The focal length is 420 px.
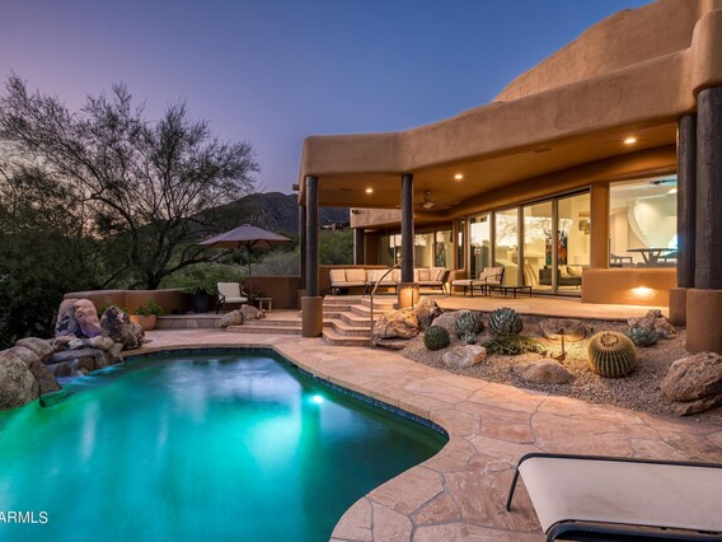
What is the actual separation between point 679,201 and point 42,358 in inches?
393

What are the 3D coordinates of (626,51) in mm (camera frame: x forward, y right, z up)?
(7770, 4974, 4115)

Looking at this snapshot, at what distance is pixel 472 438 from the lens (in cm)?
347

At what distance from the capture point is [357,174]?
28.8 ft

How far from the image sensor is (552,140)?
6.49m

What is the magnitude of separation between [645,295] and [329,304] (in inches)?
266

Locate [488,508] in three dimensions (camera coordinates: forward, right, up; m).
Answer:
(2.43, 0.75, -1.39)

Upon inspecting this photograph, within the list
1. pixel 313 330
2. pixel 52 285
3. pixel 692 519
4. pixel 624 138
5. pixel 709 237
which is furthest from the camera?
pixel 52 285

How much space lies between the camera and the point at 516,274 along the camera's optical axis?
1152 centimetres

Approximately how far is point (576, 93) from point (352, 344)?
18.4 ft

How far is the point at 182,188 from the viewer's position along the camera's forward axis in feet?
49.1

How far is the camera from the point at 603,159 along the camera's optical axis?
8477 millimetres

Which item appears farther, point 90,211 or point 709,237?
point 90,211

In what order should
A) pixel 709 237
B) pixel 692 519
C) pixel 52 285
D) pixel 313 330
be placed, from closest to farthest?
pixel 692 519
pixel 709 237
pixel 313 330
pixel 52 285

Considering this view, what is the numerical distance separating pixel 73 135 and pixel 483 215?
43.3 feet

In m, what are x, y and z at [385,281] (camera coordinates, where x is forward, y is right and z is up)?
(11.85, 0.71, -0.31)

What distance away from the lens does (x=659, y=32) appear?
7.41 metres

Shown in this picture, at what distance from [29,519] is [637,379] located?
5867 mm

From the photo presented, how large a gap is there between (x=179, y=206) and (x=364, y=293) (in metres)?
7.43

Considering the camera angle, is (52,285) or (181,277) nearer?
(52,285)

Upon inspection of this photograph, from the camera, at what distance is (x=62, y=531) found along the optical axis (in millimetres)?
3062

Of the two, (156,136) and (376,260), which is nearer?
(156,136)

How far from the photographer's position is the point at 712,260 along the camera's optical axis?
15.1 ft
